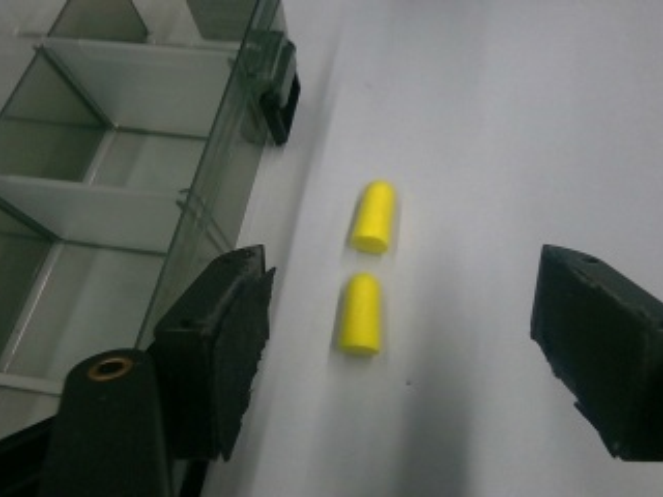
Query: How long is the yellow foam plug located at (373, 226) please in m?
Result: 0.026
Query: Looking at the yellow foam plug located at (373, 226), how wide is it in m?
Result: 0.012
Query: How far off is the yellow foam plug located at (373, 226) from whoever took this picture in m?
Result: 0.143
